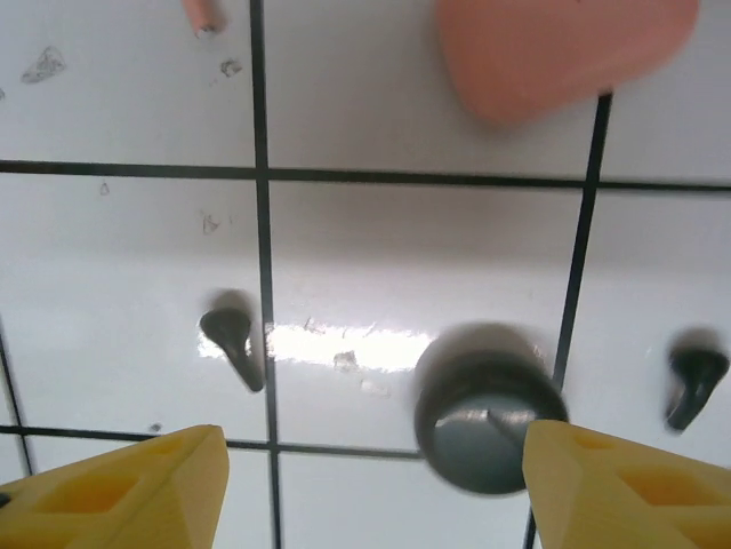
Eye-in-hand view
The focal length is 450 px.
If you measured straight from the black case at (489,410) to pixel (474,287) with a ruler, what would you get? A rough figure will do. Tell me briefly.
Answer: Looks like 38mm.
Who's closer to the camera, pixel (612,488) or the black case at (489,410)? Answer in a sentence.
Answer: The nearer one is pixel (612,488).
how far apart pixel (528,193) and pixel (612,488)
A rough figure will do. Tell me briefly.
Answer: 92mm
